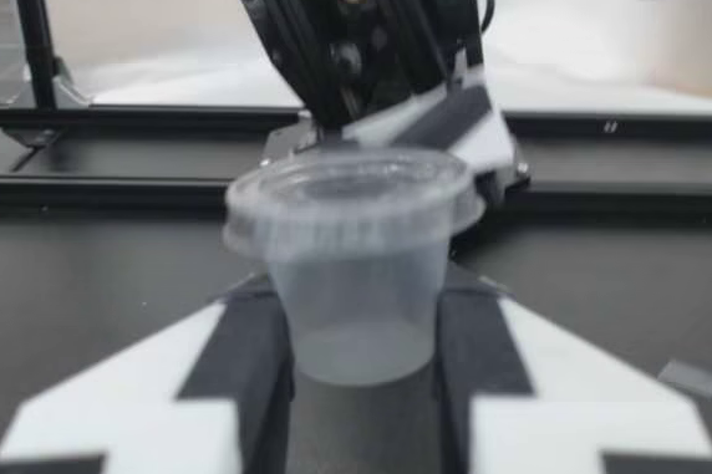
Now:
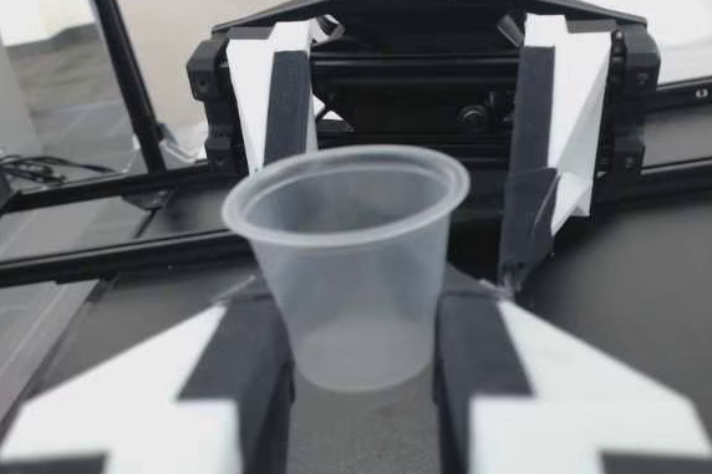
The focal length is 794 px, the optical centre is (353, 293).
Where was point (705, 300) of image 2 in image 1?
[597, 318]
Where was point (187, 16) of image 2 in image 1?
out of view
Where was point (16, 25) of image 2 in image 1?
out of view
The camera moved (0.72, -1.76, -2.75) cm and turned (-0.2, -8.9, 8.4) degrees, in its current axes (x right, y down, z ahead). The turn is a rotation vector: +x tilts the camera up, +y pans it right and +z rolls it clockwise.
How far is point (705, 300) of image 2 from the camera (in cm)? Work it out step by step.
Match in image 1: (597, 318)
Lens distortion: small
Without the rotation = (597, 318) rotated by (0.2, 8.9, -8.4) degrees = (740, 269)
Parallax in x = 740 − 705 = 35 px
Pixels from centre = 740 − 353 = 387 px
Depth = (focal length × move right − pixels from centre × move ahead) / parallax = (794 × 0.72 − 387 × (-2.75)) / 35 = (571.68 − (-1064.25)) / 35 = 1635.93 / 35 = 46.7 cm
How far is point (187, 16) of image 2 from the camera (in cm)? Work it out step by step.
Match in image 1: out of view, so can't triangulate
Depth by eye ≈ 79.0 cm
